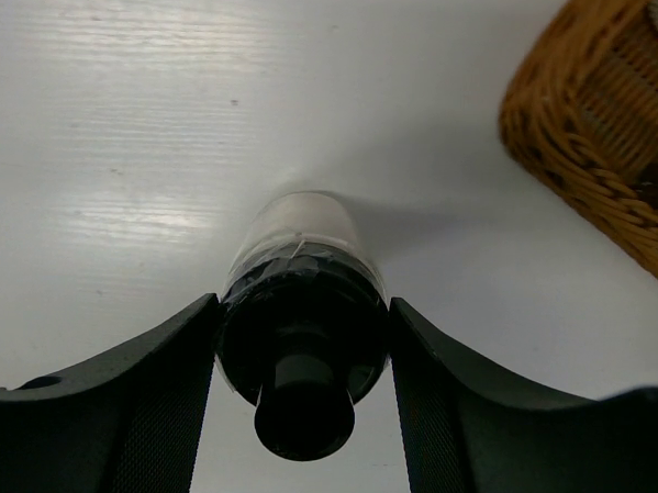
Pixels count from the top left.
### Need the farther of the spot at (x=213, y=461) and the spot at (x=111, y=121) from the camera.
A. the spot at (x=111, y=121) B. the spot at (x=213, y=461)
B. the spot at (x=213, y=461)

### Need the farther of the spot at (x=493, y=378) and the spot at (x=211, y=460) from the camera.
A. the spot at (x=211, y=460) B. the spot at (x=493, y=378)
A. the spot at (x=211, y=460)

### Need the farther of the spot at (x=560, y=92) and the spot at (x=642, y=470) from the camera.
A. the spot at (x=560, y=92) B. the spot at (x=642, y=470)
A. the spot at (x=560, y=92)

### Distance of the spot at (x=213, y=461) relative to the spot at (x=111, y=121)?
A. 50.1 centimeters B. 104.9 centimeters C. 219.7 centimeters D. 23.9 centimeters
D. 23.9 centimeters

### Distance between the spot at (x=642, y=470) and the spot at (x=560, y=92) please
A. 17.1 centimeters B. 32.6 centimeters C. 62.0 centimeters
A. 17.1 centimeters

